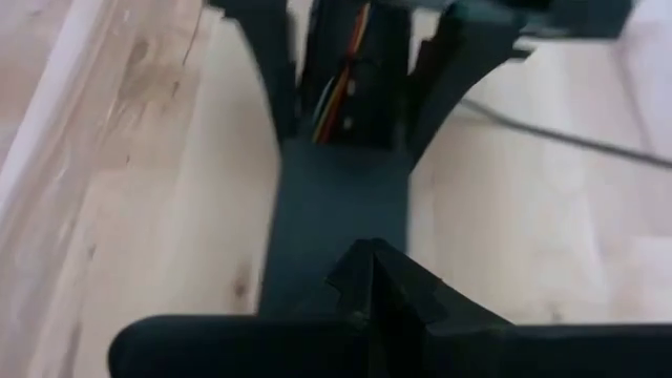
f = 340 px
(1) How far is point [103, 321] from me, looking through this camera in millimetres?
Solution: The depth is 150 mm.
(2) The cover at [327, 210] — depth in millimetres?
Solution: Close to 119 mm.
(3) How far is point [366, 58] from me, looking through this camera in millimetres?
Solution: Roughly 133 mm.
